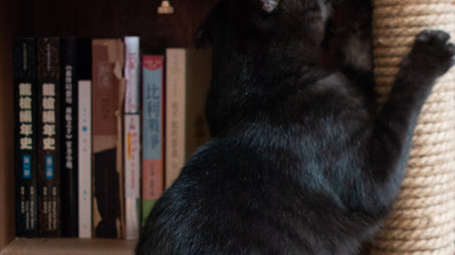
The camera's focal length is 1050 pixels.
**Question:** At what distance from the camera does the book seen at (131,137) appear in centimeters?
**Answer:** 107.4 centimeters

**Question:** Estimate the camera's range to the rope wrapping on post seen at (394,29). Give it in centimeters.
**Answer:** 94.4 centimeters

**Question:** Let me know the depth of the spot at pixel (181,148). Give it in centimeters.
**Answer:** 107.9 centimeters

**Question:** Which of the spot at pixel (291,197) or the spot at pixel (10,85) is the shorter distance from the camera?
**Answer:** The spot at pixel (291,197)

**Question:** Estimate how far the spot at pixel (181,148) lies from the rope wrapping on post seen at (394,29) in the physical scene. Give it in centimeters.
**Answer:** 27.4 centimeters

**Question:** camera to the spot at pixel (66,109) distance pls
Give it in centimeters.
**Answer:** 107.4 centimeters

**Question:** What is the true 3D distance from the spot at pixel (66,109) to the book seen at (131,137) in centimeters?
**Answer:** 7.2 centimeters

